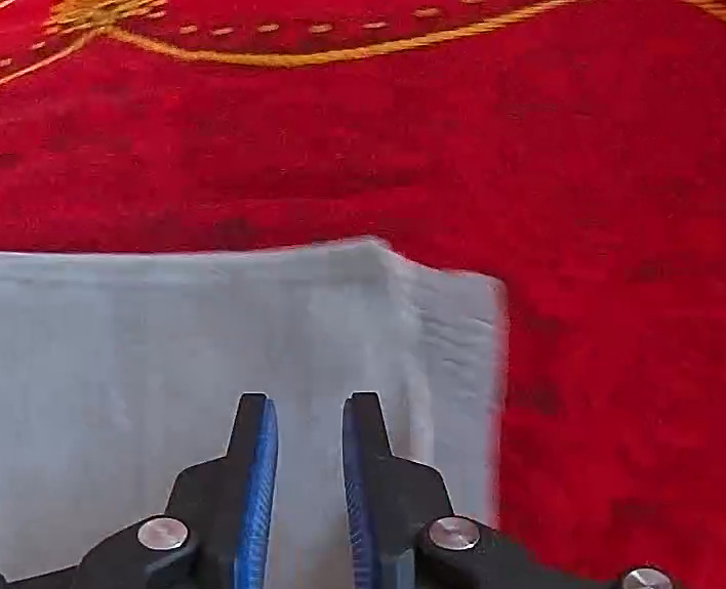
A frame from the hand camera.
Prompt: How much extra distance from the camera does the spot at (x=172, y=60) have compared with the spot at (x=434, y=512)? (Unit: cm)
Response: 19.3 centimeters

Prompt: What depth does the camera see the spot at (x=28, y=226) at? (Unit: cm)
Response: 23.8 centimeters

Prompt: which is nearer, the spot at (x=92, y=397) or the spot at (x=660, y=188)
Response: the spot at (x=92, y=397)

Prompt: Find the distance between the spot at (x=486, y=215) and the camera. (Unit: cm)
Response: 22.6 centimeters

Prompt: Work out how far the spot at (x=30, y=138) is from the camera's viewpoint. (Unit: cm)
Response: 26.4 centimeters

